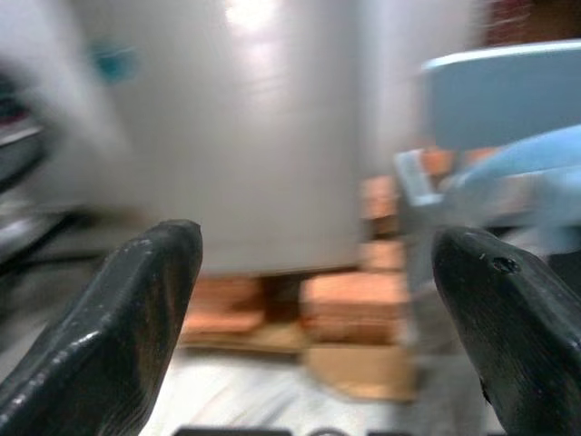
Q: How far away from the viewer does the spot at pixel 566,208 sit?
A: 366 mm
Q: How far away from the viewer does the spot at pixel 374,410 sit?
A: 787 mm
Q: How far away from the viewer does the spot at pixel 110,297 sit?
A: 60 mm
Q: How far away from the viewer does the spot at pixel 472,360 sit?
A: 81 mm
